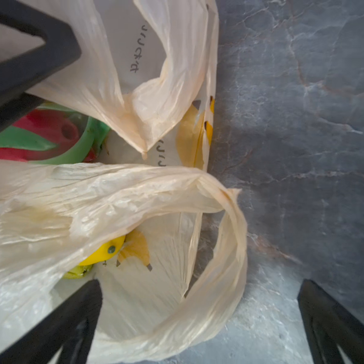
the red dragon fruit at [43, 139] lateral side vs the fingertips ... left
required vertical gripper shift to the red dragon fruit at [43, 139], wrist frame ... up 1.4in
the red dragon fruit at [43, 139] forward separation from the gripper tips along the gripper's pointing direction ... 4.3in
